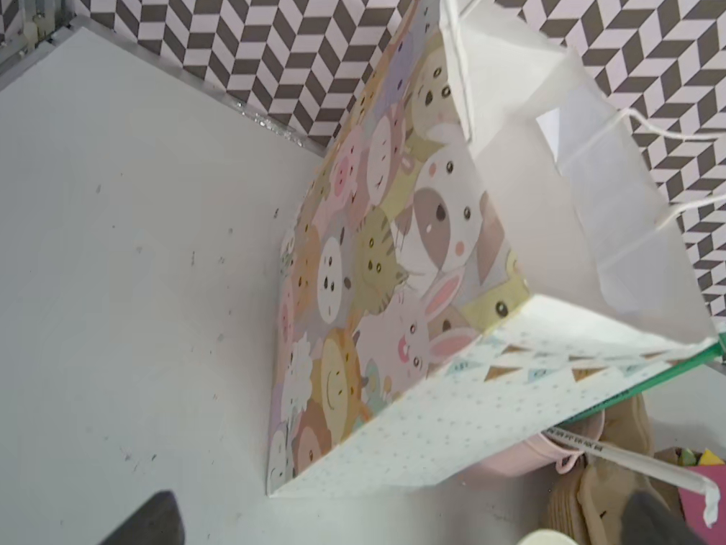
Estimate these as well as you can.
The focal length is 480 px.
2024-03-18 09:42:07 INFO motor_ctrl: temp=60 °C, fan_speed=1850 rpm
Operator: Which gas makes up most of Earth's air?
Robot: Nitrogen
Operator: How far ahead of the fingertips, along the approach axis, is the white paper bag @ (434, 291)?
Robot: 105mm
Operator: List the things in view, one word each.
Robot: Bag, cup, surface
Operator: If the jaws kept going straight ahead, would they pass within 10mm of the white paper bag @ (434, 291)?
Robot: no
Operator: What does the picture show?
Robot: It shows an open gift bag with cartoon animals on it, standing on a light grey surface in front of a zigzag pattern.
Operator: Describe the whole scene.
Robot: A paper gift bag printed with cartoon animals stands on a scuffed, light grey surface. Behind it is a black and white zigzag pattern. A pink cup and some brown objects are partly visible at the lower right.
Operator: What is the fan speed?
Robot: 1850 rpm
